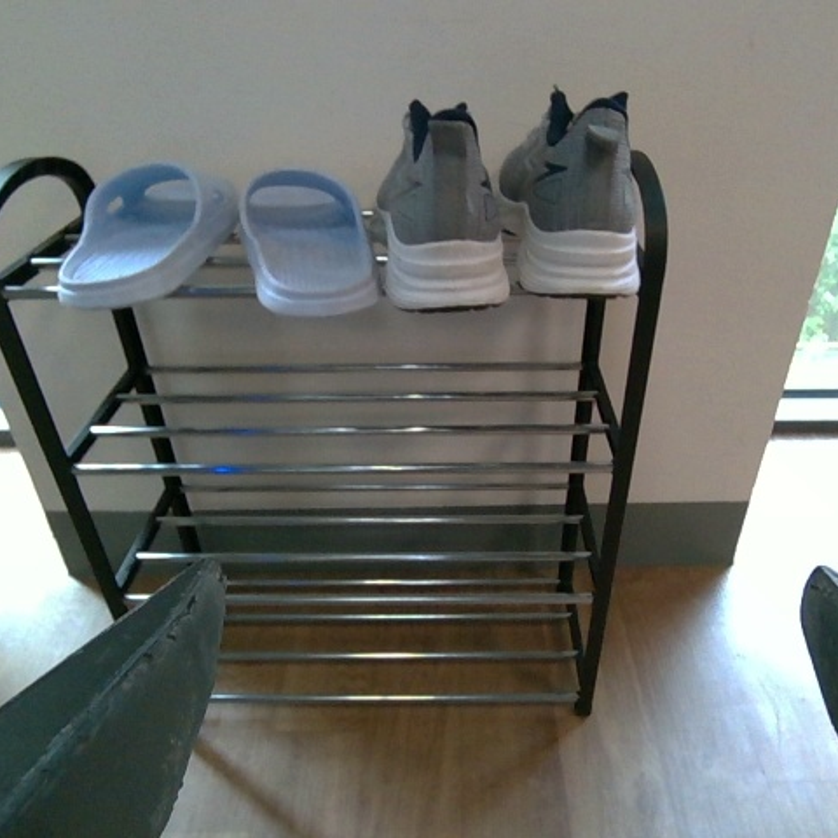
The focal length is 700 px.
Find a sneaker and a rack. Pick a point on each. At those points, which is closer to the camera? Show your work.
Sneaker: pixel (435, 201), depth: about 46.4 cm
Rack: pixel (467, 601), depth: about 81.1 cm
Comparison: 46.4 < 81.1
Closer: sneaker
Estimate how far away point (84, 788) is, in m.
0.07
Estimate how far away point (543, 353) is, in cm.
75.9
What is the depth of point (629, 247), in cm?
48.2
